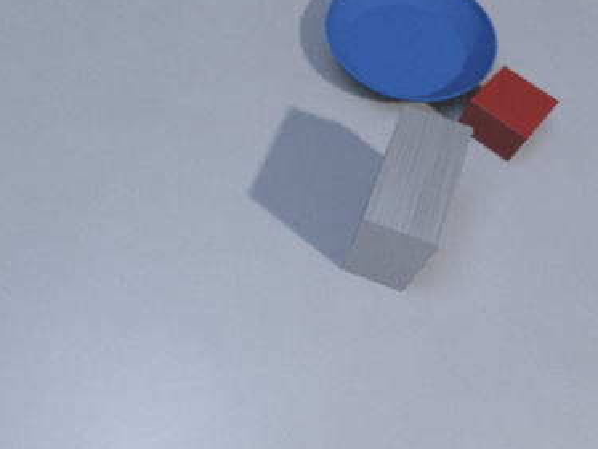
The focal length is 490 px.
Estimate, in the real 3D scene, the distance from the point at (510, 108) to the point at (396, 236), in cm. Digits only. 16
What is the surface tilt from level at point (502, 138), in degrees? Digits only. 90
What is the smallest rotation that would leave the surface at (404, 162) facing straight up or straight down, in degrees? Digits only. 0
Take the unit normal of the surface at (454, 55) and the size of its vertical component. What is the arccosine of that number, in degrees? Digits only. 0
